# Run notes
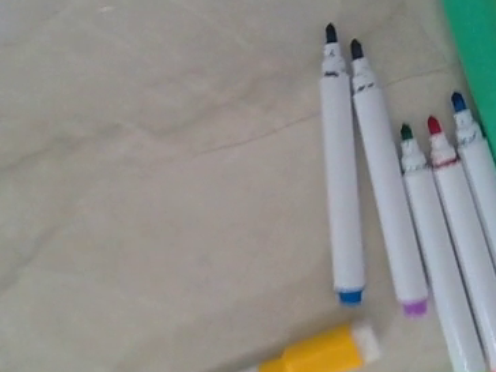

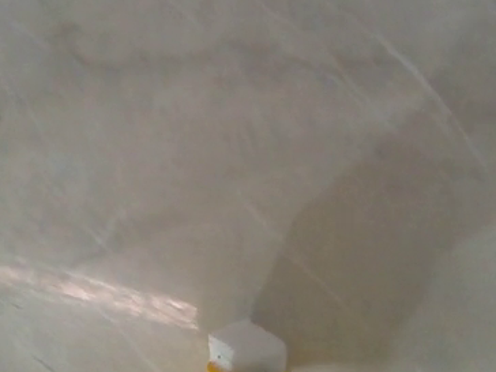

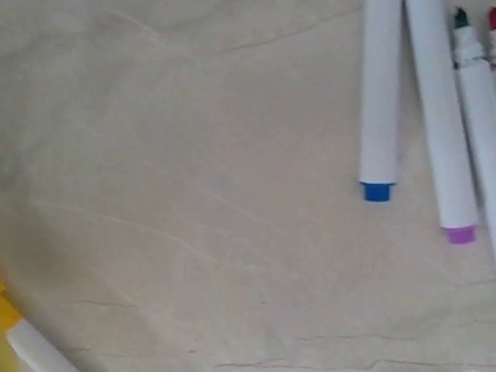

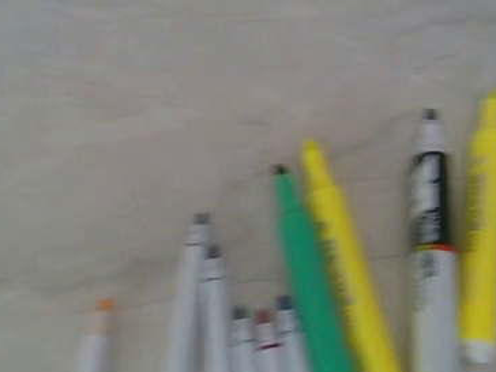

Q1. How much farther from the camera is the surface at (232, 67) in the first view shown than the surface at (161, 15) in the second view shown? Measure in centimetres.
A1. 9.4 cm

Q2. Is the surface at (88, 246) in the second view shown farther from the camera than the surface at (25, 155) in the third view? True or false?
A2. false

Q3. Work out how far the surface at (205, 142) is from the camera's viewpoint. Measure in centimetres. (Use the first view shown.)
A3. roughly 18.2 cm

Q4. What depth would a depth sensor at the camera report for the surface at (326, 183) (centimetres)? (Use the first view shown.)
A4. roughly 17.5 cm

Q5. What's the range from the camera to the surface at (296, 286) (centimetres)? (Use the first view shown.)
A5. roughly 18.2 cm

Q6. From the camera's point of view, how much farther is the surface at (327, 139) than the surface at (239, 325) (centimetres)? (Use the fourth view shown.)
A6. roughly 3.9 cm

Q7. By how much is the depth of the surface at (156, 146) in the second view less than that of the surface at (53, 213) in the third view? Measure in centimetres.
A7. 7.6 cm

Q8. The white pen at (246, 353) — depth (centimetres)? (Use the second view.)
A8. roughly 9.4 cm

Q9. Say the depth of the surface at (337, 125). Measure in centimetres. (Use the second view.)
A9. roughly 8.6 cm

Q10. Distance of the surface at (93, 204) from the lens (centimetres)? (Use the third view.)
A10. roughly 16.6 cm

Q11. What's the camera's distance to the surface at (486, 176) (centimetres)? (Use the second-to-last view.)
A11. roughly 14.8 cm

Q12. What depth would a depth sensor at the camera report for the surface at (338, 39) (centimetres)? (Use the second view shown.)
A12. roughly 8.2 cm

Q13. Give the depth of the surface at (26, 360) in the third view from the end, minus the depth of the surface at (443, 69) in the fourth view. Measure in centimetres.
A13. -15.3 cm

